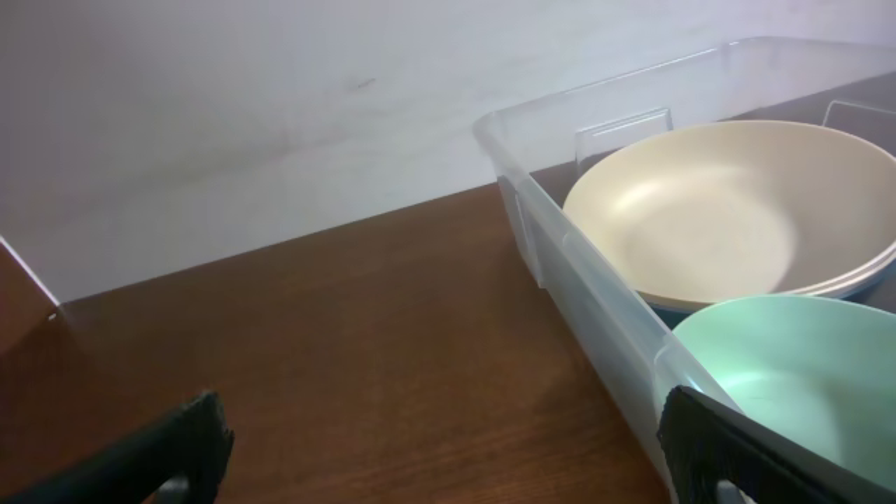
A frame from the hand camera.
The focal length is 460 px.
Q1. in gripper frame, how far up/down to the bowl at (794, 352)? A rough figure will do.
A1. Move 3 inches down.

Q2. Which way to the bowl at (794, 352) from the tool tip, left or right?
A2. Easy: right.

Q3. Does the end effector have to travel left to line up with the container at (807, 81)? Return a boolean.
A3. False

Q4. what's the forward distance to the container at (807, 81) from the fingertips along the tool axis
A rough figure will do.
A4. It's 13 inches.

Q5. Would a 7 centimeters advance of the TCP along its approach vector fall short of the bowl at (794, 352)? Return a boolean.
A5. True

